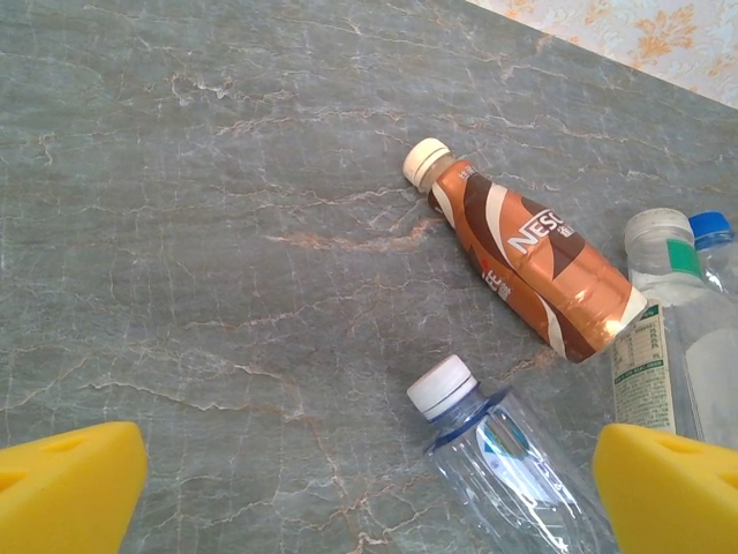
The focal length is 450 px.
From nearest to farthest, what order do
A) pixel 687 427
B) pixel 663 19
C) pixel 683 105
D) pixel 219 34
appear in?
pixel 687 427
pixel 219 34
pixel 663 19
pixel 683 105

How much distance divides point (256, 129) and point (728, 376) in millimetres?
308

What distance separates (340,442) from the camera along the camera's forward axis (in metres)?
0.23

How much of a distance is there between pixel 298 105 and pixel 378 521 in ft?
0.87

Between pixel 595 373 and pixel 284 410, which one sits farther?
pixel 595 373

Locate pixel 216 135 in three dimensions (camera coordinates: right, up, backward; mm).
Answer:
(-94, 91, -289)

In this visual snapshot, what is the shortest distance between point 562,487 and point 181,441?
6.80 inches

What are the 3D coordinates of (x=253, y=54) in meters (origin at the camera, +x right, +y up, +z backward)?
(-0.080, 0.162, -0.328)

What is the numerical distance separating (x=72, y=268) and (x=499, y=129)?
313 millimetres

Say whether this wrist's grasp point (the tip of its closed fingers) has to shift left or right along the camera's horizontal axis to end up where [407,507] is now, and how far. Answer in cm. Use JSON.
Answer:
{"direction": "right", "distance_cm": 2.1}

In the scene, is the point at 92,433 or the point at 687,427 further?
the point at 687,427

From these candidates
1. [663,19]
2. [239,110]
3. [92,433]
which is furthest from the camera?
[663,19]

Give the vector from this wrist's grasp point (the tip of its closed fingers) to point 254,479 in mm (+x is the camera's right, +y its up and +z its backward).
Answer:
(-53, -60, -119)

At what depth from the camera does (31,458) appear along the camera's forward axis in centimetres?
7.4

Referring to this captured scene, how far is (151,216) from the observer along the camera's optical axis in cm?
25.4

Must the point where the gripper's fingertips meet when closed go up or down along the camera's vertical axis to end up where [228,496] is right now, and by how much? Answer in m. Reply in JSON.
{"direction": "down", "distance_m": 0.065}

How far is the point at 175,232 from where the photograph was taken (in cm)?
25.4

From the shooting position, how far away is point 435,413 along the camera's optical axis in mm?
215

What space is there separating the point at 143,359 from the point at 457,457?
6.16 inches

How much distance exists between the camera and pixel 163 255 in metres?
0.25

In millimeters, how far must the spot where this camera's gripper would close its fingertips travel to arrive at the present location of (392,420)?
154

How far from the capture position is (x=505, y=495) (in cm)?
20.0

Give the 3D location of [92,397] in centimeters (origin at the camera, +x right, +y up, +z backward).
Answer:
(-12.6, -5.5, -20.9)

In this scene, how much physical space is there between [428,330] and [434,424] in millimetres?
63

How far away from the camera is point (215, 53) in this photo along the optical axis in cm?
31.9

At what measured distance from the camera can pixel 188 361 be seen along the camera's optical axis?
0.23m

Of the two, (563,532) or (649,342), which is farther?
(649,342)
